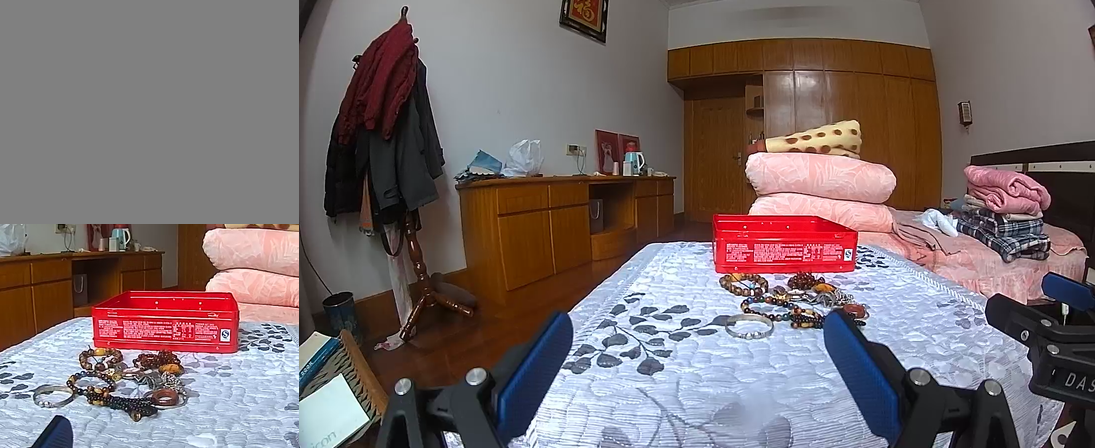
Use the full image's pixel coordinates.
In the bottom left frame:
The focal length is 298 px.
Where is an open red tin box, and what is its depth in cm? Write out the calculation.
Pixel: (165, 321)
Edge pixels: (91, 320), (238, 323)
Size in the image = √((238 - 91)² + (323 - 320)²) = 147 px
True size ≈ 24.0 cm
Depth = focal length × true size / size in the image = 298 × 24.0 / 147 = 48.7 cm
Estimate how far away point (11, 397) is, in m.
0.296
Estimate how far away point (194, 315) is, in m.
0.462
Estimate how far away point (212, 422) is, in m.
0.275
